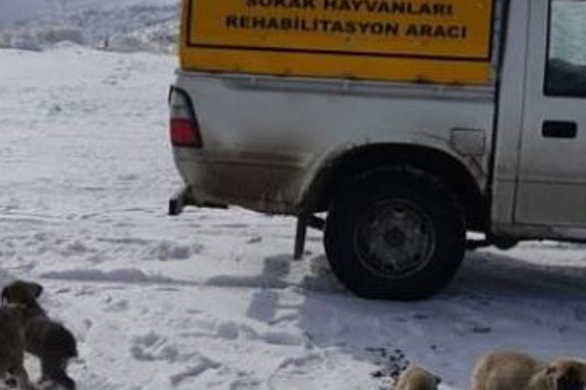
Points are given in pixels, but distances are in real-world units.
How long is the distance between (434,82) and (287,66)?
950 mm

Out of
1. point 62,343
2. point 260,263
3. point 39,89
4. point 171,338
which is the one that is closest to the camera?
point 62,343

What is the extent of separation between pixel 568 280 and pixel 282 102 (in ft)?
8.79

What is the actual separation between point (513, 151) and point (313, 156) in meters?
1.27

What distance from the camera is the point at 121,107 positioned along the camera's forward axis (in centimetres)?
1739

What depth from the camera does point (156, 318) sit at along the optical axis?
7.56m

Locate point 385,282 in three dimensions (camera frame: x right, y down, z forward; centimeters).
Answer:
(61, 57, 798)

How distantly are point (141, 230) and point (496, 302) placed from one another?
3183 mm

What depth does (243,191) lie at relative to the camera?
8046 mm

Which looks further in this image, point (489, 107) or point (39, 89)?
point (39, 89)

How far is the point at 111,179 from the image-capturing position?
12268mm

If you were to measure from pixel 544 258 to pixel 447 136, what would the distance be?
7.38 ft

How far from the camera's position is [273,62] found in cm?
792

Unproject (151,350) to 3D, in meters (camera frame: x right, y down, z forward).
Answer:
(-0.82, 0.90, 7.01)

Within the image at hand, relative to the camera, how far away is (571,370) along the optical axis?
17.3 feet

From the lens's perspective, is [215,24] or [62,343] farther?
[215,24]

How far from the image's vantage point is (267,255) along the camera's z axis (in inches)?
366

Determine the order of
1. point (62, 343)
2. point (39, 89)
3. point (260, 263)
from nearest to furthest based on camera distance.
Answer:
point (62, 343) → point (260, 263) → point (39, 89)

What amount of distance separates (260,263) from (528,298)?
1984 millimetres

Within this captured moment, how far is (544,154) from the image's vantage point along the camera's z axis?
7.75m

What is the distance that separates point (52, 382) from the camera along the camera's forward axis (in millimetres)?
6132

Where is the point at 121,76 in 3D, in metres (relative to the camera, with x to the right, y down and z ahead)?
(-2.87, -1.98, 20.56)

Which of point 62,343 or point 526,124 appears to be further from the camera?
point 526,124
